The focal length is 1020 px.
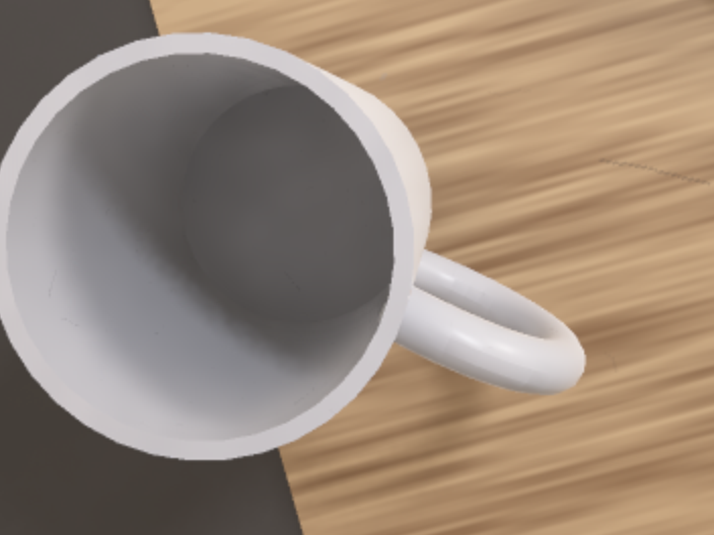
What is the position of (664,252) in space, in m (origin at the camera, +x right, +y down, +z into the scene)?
(0.077, -0.004, 0.251)

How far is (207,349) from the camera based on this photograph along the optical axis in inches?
8.46

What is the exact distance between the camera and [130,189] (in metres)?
0.22

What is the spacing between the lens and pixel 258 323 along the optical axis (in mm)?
251

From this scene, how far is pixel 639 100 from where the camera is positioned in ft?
0.81

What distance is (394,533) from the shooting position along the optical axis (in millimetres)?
267

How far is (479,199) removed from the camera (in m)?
0.25

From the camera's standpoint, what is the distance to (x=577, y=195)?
0.25 m

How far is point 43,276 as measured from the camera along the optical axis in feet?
0.56

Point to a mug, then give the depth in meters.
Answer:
[234,252], 0.258 meters
